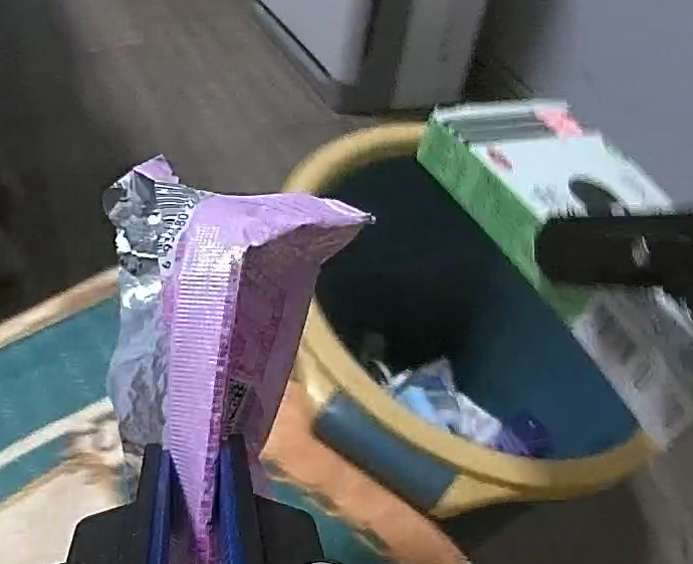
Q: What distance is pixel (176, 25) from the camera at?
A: approximately 101.5 centimeters
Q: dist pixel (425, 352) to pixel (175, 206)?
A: approximately 43.2 centimeters
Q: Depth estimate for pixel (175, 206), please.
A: approximately 13.6 centimeters
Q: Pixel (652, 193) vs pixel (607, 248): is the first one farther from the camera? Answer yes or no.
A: yes
